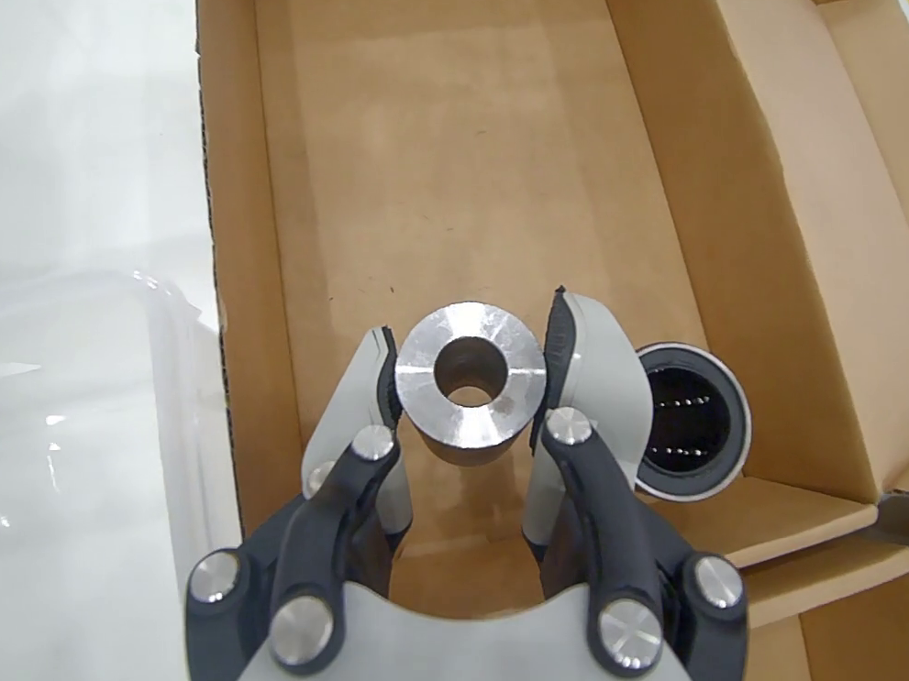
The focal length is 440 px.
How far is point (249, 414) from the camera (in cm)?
14.3
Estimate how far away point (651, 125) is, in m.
0.23
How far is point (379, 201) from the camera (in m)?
0.22
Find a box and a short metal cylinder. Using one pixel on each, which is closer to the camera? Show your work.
Box: pixel (494, 83), depth ≈ 23.3 cm
Short metal cylinder: pixel (466, 345), depth ≈ 11.5 cm
Compare the depths: 11.5 < 23.3
Answer: short metal cylinder
